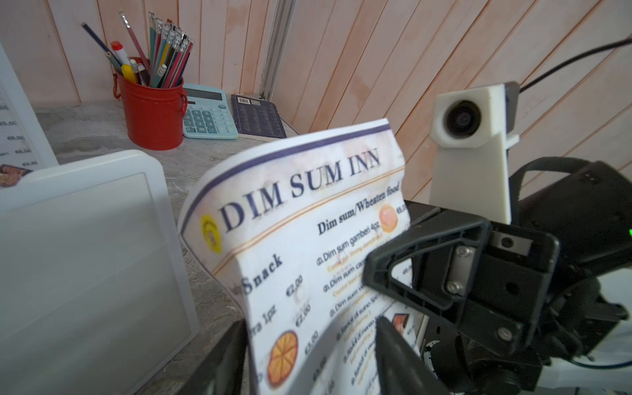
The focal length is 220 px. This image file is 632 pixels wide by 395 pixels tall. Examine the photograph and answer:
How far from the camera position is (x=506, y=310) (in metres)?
0.12

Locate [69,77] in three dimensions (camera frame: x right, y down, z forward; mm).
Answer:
(-455, -221, 417)

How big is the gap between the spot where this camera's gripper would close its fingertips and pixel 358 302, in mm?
26

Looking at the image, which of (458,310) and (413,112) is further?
(413,112)

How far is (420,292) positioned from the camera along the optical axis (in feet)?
0.47

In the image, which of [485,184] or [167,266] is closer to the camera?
[485,184]

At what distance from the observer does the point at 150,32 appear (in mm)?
342

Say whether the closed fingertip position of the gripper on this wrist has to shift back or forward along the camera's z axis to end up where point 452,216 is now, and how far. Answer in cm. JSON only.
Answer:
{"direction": "forward", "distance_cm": 4.2}

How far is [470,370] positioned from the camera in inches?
11.43

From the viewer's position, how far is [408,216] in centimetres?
13.1

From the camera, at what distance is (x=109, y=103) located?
0.45 m

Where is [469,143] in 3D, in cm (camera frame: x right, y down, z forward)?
(9.9, -3.4, 13.7)

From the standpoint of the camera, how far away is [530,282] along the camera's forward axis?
0.12 m

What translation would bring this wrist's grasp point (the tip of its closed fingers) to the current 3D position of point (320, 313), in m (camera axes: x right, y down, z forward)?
(0.004, -0.007, -0.004)

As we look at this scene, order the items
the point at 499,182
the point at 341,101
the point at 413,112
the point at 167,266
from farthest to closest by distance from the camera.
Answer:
the point at 341,101, the point at 413,112, the point at 167,266, the point at 499,182

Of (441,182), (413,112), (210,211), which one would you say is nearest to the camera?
(210,211)

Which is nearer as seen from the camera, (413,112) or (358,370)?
(358,370)

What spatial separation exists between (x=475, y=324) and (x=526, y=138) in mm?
491

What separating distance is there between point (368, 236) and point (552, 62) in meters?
0.54

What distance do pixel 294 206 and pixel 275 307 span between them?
3.4 centimetres

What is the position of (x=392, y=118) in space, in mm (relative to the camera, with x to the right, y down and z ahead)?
(213, -202, 575)

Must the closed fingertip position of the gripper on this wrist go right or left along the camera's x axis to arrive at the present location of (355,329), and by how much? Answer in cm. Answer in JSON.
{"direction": "right", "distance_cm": 2.1}

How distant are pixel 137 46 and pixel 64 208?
0.39 m

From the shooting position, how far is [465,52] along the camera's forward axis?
1.468 feet

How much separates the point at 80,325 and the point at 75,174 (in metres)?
0.10

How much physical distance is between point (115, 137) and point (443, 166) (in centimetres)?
51.8

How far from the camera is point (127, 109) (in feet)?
1.21
